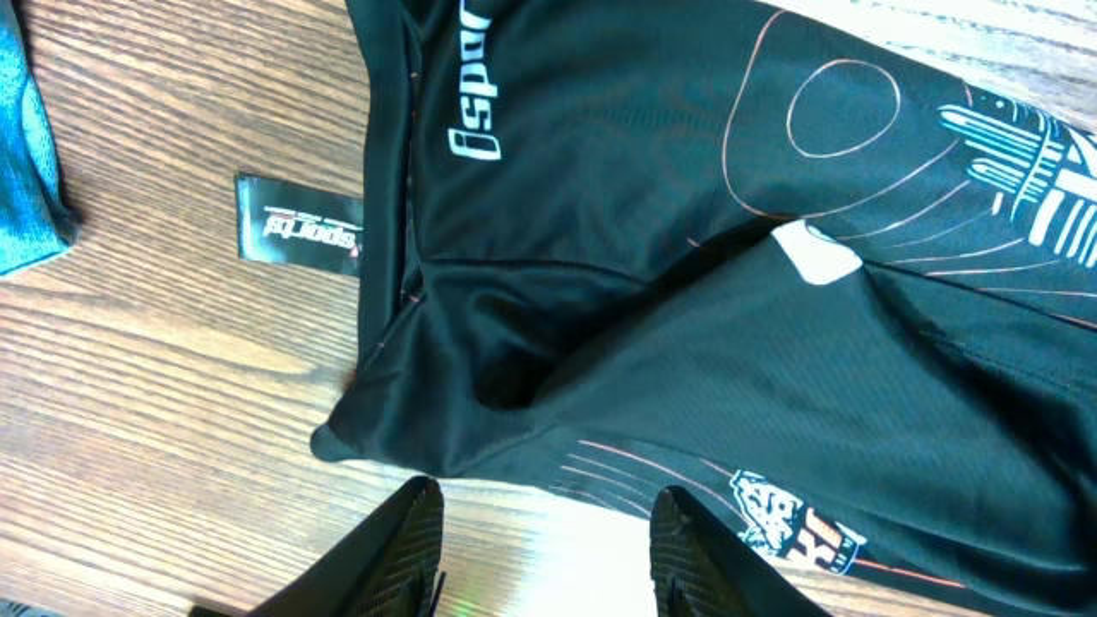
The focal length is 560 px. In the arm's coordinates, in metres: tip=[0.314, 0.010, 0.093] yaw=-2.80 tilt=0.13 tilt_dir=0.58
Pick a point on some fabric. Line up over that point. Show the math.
Fabric: at (623, 348)
Spot straight below the gripper: (586, 280)
Offset right in the picture ~ 0.014 m
Offset up in the picture ~ -0.019 m
Picture right, in the arm's axes = (cos(yaw), sin(yaw)) = (cos(-2.80), sin(-2.80)) = (-0.942, -0.335)
Picture up, in the arm's axes = (-sin(yaw), cos(yaw)) = (0.335, -0.942)
Move = offset right * picture right + offset up * picture up = 0.014 * (-0.942, -0.335) + (-0.019) * (0.335, -0.942) = (-0.020, 0.013) m
Goal = tip + move = (0.314, 0.010) + (-0.020, 0.013) = (0.294, 0.023) m
Length of the move = sqrt((-0.020)**2 + 0.013**2) = 0.024 m
Lined up before the move (within 0.02 m)? 0.024 >= 0.02, so no
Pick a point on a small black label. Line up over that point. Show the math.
Small black label: at (299, 221)
Spot straight below the gripper: (586, 280)
Offset right in the picture ~ -0.099 m
Offset up in the picture ~ 0.012 m
Picture right, in the arm's axes = (cos(yaw), sin(yaw)) = (cos(-2.80), sin(-2.80)) = (-0.942, -0.335)
Picture up, in the arm's axes = (-sin(yaw), cos(yaw)) = (0.335, -0.942)
Move = offset right * picture right + offset up * picture up = -0.099 * (-0.942, -0.335) + 0.012 * (0.335, -0.942) = (0.097, 0.022) m
Goal = tip + move = (0.314, 0.010) + (0.097, 0.022) = (0.411, 0.032) m
Length of the move = sqrt(0.097**2 + 0.022**2) = 0.099 m
Lined up before the move (within 0.02 m)? 0.099 >= 0.02, so no
